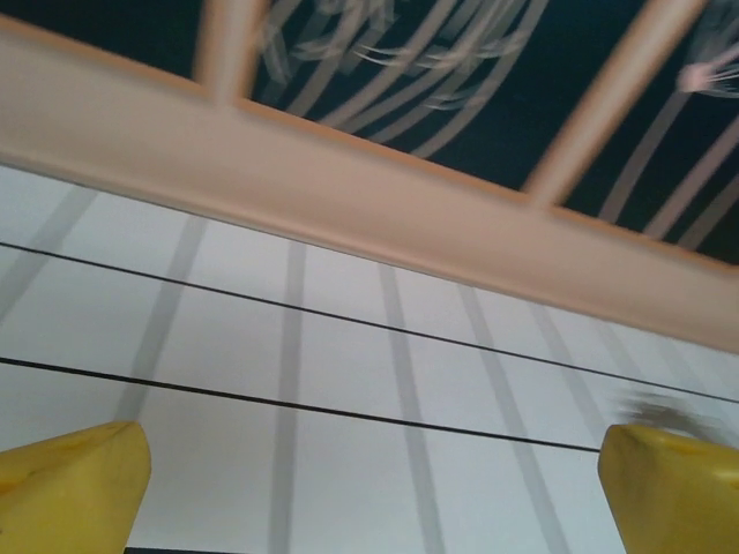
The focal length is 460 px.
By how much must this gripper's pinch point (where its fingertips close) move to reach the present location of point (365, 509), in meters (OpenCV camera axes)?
(-0.003, 0.113, 0.196)

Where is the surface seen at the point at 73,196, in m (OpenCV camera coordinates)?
(-0.264, -0.074, 0.406)

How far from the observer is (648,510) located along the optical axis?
7.9 centimetres

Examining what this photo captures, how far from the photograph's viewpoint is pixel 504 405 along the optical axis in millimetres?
407

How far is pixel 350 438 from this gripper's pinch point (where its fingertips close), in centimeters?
24.5

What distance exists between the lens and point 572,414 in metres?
0.431

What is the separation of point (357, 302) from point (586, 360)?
273mm

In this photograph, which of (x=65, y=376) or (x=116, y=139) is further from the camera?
(x=116, y=139)

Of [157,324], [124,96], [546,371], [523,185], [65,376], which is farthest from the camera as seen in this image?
[523,185]

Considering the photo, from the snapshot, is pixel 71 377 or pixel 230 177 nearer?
pixel 71 377

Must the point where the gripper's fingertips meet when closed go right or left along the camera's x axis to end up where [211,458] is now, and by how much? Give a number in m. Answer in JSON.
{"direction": "left", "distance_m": 0.097}

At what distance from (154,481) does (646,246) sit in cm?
58.4

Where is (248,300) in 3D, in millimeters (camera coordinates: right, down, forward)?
(-101, 18, 390)

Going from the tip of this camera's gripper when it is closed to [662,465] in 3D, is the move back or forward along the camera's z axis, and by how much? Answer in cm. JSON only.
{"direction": "back", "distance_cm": 1.8}

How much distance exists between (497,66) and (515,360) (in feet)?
0.934

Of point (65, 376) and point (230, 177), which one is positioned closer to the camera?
point (65, 376)

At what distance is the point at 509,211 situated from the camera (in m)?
0.520

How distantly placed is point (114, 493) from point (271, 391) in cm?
25.2

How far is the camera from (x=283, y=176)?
47.5cm

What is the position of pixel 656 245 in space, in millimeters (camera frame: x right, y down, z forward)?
(362, -43, 567)

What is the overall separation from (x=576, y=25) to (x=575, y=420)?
0.360 m

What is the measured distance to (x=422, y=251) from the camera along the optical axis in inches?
21.18

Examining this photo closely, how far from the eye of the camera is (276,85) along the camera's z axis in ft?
1.371

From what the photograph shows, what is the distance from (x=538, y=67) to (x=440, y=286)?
23.8 cm

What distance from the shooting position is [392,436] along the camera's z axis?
339 millimetres

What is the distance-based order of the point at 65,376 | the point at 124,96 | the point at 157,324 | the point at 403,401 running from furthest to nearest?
the point at 124,96 > the point at 403,401 > the point at 157,324 > the point at 65,376

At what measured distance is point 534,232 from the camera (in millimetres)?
539
